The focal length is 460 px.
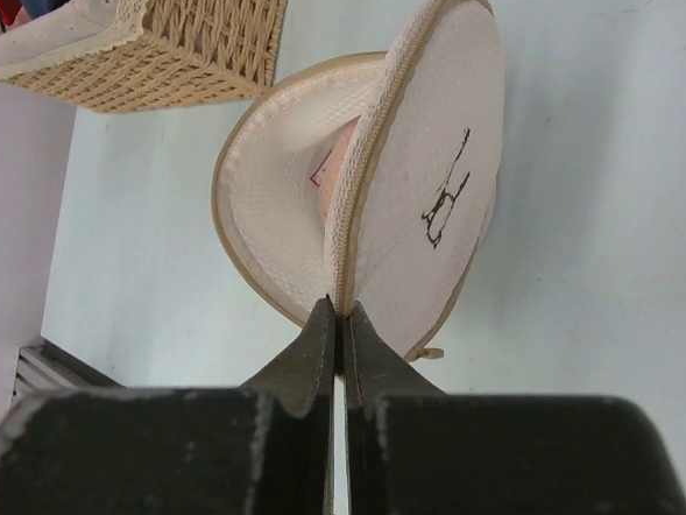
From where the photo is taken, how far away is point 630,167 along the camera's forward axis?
272mm

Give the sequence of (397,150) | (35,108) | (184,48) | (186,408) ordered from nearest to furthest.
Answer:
(186,408)
(397,150)
(184,48)
(35,108)

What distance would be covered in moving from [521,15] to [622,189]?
14.3cm

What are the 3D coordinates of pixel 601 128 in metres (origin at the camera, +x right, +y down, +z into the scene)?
(0.162, -0.081, 0.283)

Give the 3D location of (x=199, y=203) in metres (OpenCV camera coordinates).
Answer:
(-0.158, -0.060, 0.502)

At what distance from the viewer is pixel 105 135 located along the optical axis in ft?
2.091

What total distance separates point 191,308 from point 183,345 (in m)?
0.043

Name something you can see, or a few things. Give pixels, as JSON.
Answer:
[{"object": "pale pink cloth", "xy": [337, 168]}]

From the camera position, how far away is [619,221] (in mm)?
273

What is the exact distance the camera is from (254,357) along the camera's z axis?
436 millimetres

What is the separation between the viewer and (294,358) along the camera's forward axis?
0.312 ft

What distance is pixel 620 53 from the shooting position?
0.920ft

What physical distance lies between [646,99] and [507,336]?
168 mm

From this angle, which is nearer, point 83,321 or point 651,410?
point 651,410

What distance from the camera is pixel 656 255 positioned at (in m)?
0.261

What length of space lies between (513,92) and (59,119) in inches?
28.06

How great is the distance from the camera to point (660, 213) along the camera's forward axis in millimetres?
262

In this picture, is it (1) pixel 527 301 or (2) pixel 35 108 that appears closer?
(1) pixel 527 301
